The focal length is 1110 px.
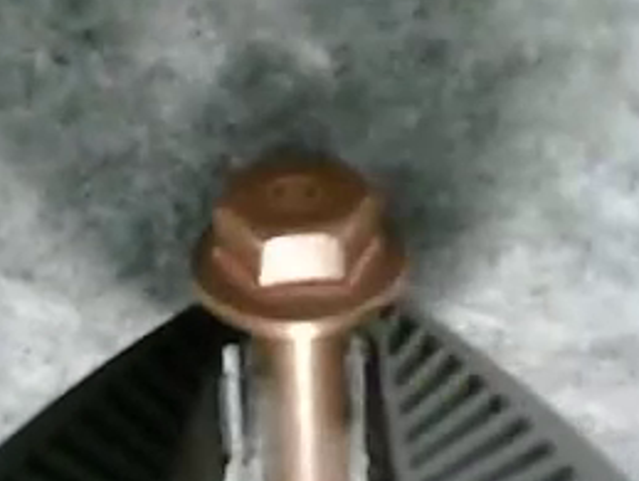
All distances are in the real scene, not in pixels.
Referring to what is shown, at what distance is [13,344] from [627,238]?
0.214 ft

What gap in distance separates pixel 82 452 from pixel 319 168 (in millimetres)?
34

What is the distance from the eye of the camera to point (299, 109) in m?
0.105

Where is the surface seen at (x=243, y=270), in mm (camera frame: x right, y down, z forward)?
(-7, 3, 105)

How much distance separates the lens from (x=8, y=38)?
0.103 meters

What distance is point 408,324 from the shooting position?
4.46 inches

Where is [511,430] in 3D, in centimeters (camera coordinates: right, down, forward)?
(1.7, 1.7, 10.1)

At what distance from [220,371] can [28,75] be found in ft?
0.116

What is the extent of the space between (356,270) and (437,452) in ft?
0.059

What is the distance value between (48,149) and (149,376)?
2.4 centimetres

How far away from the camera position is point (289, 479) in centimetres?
11.5

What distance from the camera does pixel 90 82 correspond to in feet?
0.344

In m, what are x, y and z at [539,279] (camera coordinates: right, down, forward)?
(0.022, 0.004, 0.113)

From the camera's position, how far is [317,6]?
99 millimetres

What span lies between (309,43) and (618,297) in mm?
41

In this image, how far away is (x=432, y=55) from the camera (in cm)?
10.1

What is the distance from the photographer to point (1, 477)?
0.316 feet

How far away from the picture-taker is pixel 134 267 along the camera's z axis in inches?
4.53
